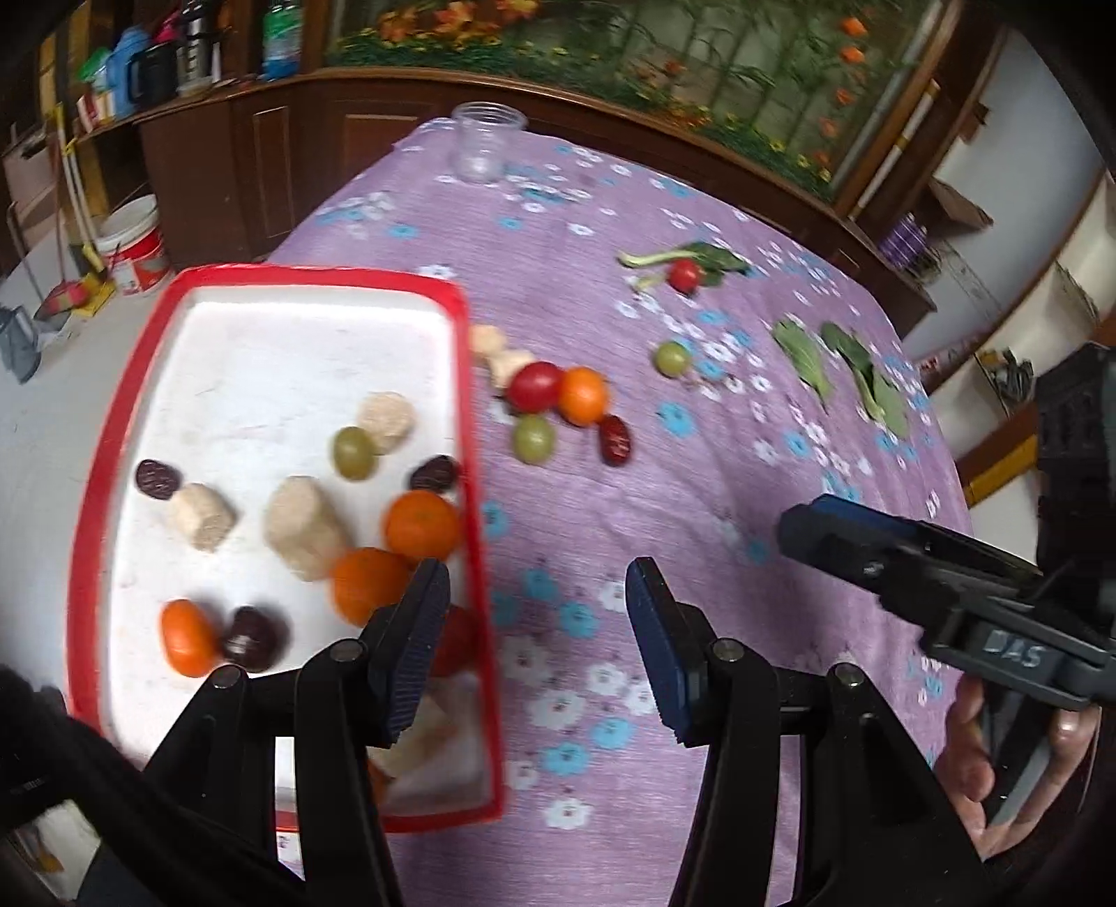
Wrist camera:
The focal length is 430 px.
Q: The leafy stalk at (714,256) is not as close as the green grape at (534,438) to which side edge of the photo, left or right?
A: Left.
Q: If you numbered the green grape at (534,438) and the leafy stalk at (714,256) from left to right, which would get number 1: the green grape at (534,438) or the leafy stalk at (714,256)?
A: The green grape.
